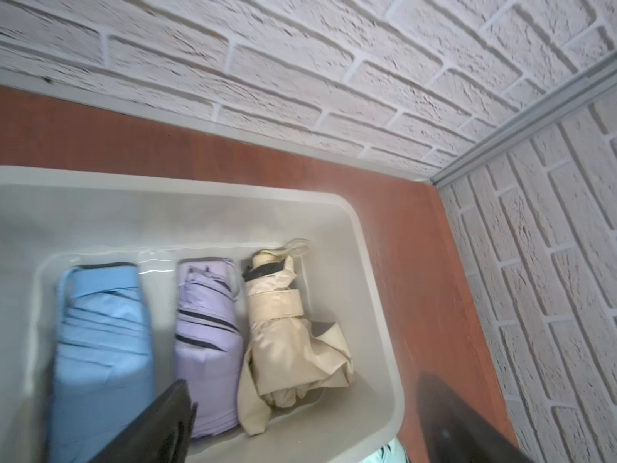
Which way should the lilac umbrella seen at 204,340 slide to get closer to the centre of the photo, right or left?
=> right
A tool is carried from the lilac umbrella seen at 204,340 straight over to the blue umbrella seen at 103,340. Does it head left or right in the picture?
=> left
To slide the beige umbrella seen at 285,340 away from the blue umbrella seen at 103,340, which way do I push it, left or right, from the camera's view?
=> right
